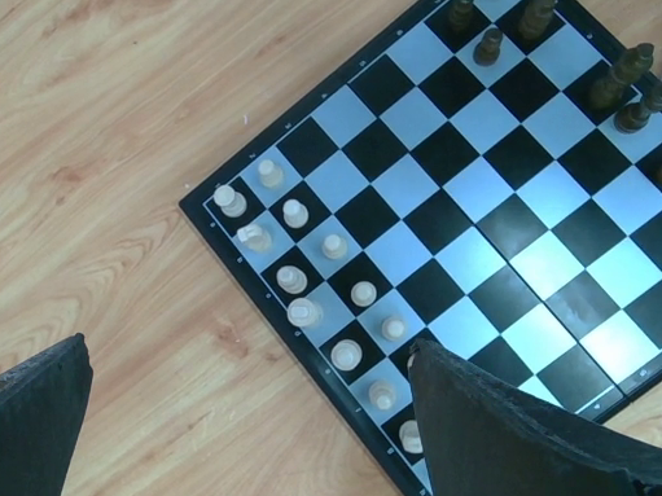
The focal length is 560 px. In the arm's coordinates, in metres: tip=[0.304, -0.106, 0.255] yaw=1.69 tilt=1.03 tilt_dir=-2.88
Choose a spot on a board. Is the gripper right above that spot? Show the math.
Board: pixel (559, 266)
Spot straight below the gripper: (327, 352)
Error right in the picture ≈ 0.142 m
Error up in the picture ≈ 0.054 m
Picture right, in the arm's axes = (cos(yaw), sin(yaw)) = (cos(1.69), sin(1.69)) = (-0.119, 0.993)
Picture up, in the arm's axes = (-sin(yaw), cos(yaw)) = (-0.993, -0.119)
Move = error right × picture right + error up × picture up = 0.142 × (-0.119, 0.993) + 0.054 × (-0.993, -0.119) = (-0.071, 0.135) m
New position = tip + move = (0.304, -0.106) + (-0.071, 0.135) = (0.233, 0.029) m
Distance to move = √((-0.071)² + 0.135²) = 0.153 m
Lined up (within 0.02 m)? 0.153 ≥ 0.02, so no
